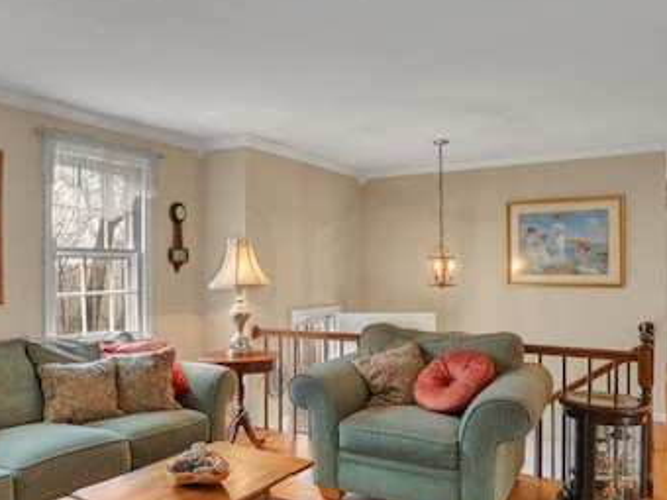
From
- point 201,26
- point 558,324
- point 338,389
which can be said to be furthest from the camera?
point 558,324

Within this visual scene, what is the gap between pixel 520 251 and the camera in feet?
19.9

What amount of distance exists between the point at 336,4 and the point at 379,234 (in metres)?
4.23

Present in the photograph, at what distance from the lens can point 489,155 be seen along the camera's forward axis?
19.7 ft

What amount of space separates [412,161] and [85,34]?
396 cm

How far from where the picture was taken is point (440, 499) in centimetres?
305

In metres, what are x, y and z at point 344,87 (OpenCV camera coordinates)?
(0.04, -0.94, 3.66)

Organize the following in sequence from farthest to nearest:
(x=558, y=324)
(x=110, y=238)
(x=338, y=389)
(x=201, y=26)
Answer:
(x=558, y=324), (x=110, y=238), (x=338, y=389), (x=201, y=26)

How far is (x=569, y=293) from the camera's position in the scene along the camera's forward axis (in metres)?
5.88

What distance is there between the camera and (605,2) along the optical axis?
270cm

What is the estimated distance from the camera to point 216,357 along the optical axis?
161 inches

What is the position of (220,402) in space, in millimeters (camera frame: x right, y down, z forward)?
(-663, 894, 3469)

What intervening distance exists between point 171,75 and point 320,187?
276 centimetres

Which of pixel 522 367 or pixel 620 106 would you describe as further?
pixel 620 106

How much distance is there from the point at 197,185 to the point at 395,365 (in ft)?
7.46

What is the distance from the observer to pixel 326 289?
5956mm

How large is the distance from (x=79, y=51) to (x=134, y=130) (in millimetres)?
1406

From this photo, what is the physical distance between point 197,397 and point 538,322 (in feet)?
12.0

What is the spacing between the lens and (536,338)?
602 cm

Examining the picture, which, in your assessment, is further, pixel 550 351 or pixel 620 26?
pixel 550 351

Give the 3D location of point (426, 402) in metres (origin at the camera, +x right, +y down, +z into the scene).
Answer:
(0.47, 0.82, 3.34)

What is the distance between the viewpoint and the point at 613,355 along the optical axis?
3741mm

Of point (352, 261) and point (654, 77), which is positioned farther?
point (352, 261)
